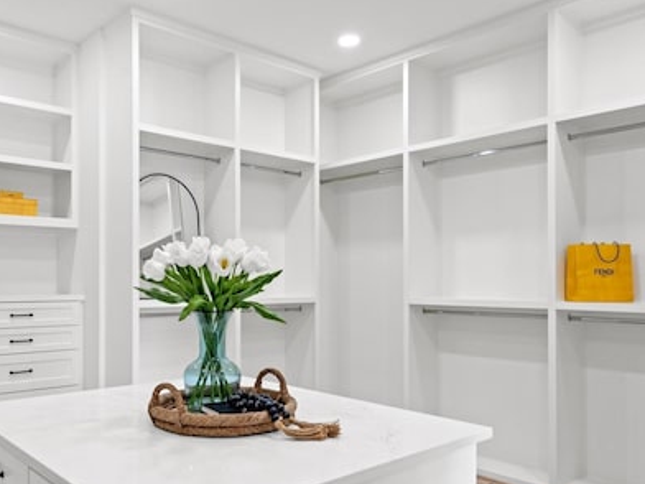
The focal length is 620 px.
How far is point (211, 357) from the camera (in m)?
1.57
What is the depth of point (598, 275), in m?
3.04
